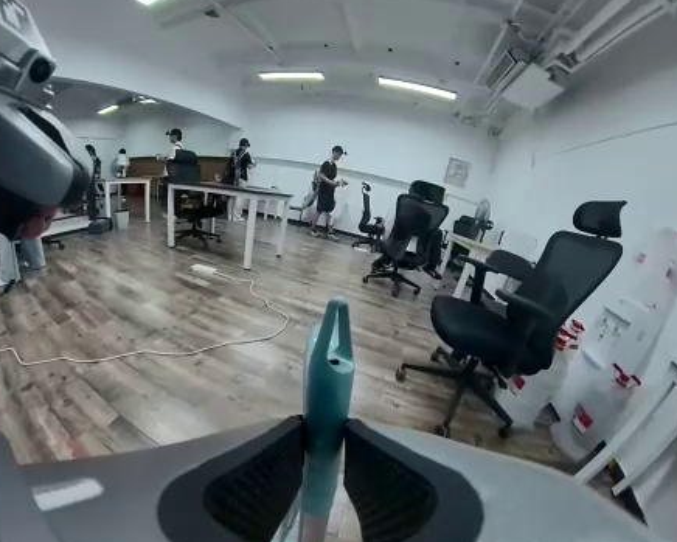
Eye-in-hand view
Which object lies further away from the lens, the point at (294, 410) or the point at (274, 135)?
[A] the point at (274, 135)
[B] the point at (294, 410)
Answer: [A] the point at (274, 135)
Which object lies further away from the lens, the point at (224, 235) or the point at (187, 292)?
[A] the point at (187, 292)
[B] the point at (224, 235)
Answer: [B] the point at (224, 235)
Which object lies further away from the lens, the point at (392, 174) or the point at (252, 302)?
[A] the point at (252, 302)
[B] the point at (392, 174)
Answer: [B] the point at (392, 174)
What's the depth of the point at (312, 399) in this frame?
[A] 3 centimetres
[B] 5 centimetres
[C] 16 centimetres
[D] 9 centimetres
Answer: [D] 9 centimetres
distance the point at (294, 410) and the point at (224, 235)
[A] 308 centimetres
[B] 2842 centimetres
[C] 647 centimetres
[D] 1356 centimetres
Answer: [A] 308 centimetres
